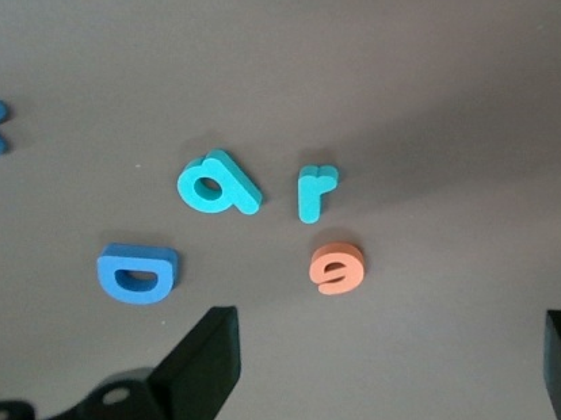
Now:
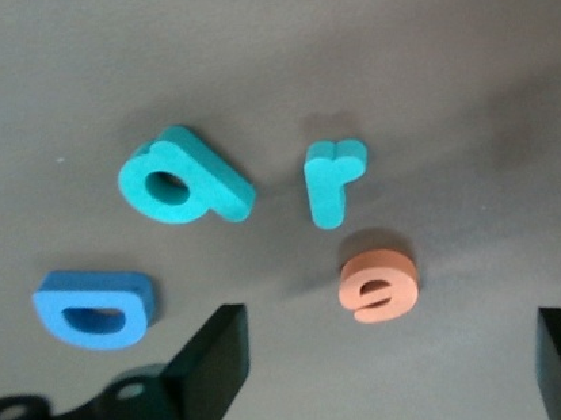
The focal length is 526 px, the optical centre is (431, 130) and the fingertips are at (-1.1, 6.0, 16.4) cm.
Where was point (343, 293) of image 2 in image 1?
[312, 270]
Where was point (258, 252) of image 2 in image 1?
[258, 236]
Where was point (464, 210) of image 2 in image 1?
[399, 218]
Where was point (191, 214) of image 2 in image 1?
[220, 207]
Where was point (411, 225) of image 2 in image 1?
[363, 225]
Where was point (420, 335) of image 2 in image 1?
[363, 307]
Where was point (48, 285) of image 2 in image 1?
[108, 252]
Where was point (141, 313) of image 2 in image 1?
[170, 277]
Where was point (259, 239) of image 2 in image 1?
[261, 227]
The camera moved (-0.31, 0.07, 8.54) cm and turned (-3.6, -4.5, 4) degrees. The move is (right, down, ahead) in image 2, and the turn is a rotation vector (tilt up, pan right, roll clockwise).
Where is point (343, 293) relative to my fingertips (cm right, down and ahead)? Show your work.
Same point in image 1: (312, 270)
Lens distortion: small
Corrected for the turn = (312, 270) rotated by (3.6, 4.5, -4) degrees = (365, 240)
Disparity in y = 240 - 293 = -53 px
Pixels from centre = 240 - 130 = 110 px
Depth = (focal length * move down - pixels from centre * move ahead) / disparity = (526 * 0.07 - 110 * 8.54) / (-53) = (36.82 - 939.4) / (-53) = -902.58 / (-53) = 17.0 cm
Right of the camera = (x - centre x) * depth / focal length = (343 - 431) * 17.0 / 526 = -2.8 cm
Down from the camera = (y - centre y) * depth / focal length = (293 - 130) * 17.0 / 526 = 5.3 cm
From the fingertips = (right, down, depth) - fingertips = (-2.8, 5.3, 17.0) - (-1.1, 6.0, 16.4) = (-1.7, -0.7, 0.6) cm
Is that point where the fingertips would close? maybe
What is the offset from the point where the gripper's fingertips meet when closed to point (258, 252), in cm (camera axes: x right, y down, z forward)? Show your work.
Same point in image 1: (258, 236)
Lens distortion: small
Corrected for the turn = (258, 236) rotated by (3.6, 4.5, -4) degrees = (311, 210)
Disparity in x = 311 - 258 = 53 px
Pixels from centre = 311 - 431 = -120 px
Depth = (focal length * move right - pixels from centre * move ahead) / disparity = (526 * (-0.31) - (-120) * 8.54) / 53 = (-163.06 - (-1024.8)) / 53 = 861.74 / 53 = 16.3 cm
Right of the camera = (x - centre x) * depth / focal length = (258 - 431) * 16.3 / 526 = -5.4 cm
Down from the camera = (y - centre y) * depth / focal length = (252 - 130) * 16.3 / 526 = 3.8 cm
From the fingertips = (right, down, depth) - fingertips = (-5.4, 3.8, 16.3) - (-1.1, 6.0, 16.4) = (-4.3, -2.2, -0.1) cm
Is that point where the fingertips would close? no
